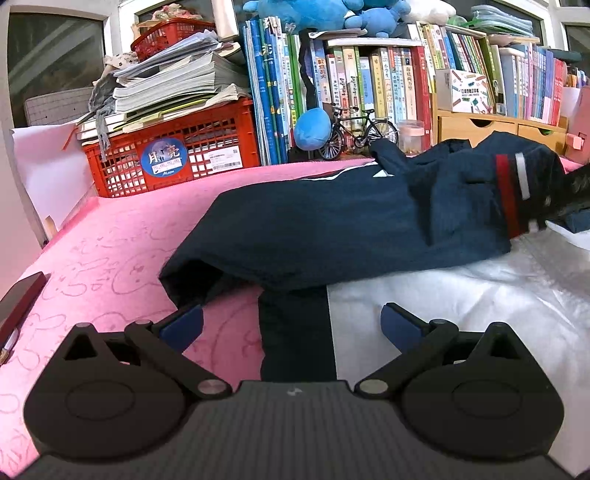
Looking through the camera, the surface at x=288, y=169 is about 17.7 inches away.
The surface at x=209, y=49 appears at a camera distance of 14.3 inches.
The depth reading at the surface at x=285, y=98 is 17.4 inches.
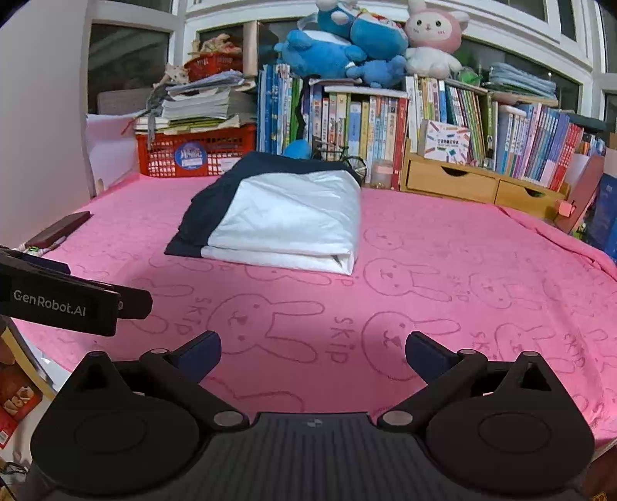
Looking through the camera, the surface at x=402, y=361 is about 8.4 inches away.
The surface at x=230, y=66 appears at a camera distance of 23.7 inches.
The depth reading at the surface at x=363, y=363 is 8.4 inches.
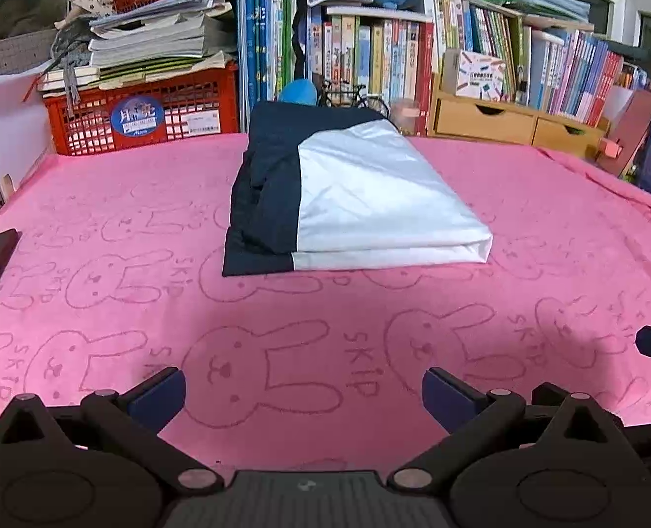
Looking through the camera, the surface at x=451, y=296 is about 11.1 inches away.
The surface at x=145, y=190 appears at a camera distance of 16.4 inches.
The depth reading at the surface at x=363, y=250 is 11.9 inches.
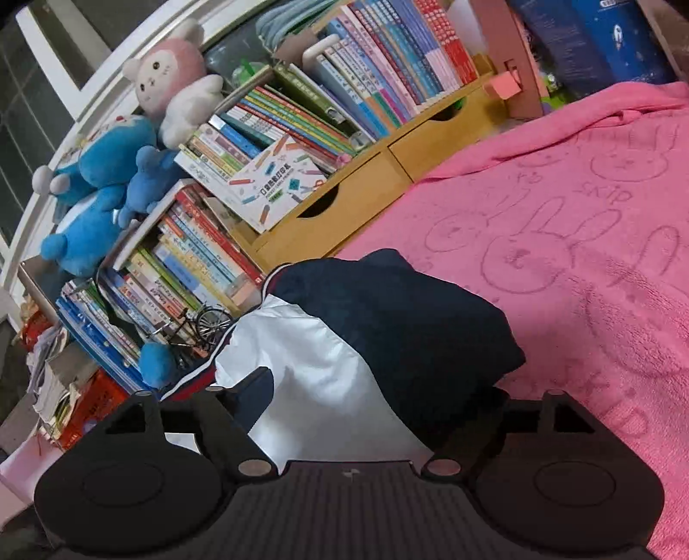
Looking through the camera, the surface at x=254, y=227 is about 16.9 inches away.
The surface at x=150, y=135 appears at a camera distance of 16.2 inches.
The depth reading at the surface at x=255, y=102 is 16.6 inches.
